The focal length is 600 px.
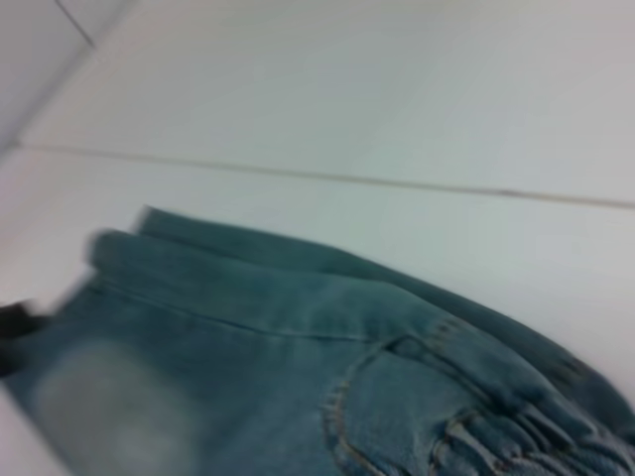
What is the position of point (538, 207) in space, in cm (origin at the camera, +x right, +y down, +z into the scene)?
(14.1, -2.1, 39.8)

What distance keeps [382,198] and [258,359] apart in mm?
154

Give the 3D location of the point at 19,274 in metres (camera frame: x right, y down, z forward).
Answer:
(-0.320, 0.036, 0.638)

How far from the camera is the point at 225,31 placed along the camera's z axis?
738 millimetres

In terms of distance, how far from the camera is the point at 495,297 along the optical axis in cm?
37.5

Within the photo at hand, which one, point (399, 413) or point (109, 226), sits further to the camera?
point (109, 226)

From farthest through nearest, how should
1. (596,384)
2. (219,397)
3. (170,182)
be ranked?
(170,182)
(219,397)
(596,384)

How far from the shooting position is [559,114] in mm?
436

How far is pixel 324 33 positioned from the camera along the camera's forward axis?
2.072ft

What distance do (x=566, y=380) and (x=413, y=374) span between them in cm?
8.3

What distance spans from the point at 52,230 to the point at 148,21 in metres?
0.38

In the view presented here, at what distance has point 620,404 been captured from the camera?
30.6cm

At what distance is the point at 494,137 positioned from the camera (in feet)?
1.48

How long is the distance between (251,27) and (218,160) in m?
0.21

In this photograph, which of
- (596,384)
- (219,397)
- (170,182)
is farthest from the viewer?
(170,182)

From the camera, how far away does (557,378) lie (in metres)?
0.33

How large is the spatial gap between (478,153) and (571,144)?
0.207 feet

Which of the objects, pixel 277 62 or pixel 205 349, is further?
pixel 277 62

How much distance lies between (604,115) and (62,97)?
724 mm

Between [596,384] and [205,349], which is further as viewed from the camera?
[205,349]

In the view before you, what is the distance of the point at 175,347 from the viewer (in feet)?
1.52

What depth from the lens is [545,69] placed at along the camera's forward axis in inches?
18.41

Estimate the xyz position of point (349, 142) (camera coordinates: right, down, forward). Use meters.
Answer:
(0.022, -0.084, 0.519)
